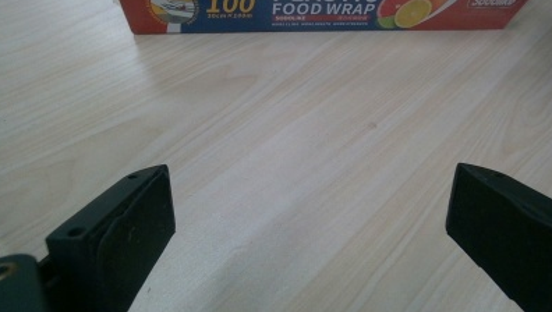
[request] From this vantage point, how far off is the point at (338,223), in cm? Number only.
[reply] 17.9
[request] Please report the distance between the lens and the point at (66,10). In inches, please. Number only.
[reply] 9.5
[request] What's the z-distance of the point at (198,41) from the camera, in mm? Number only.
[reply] 240
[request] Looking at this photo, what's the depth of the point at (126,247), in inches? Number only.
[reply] 2.8
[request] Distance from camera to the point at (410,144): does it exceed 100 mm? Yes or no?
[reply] Yes
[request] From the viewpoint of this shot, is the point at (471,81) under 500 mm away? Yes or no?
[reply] Yes
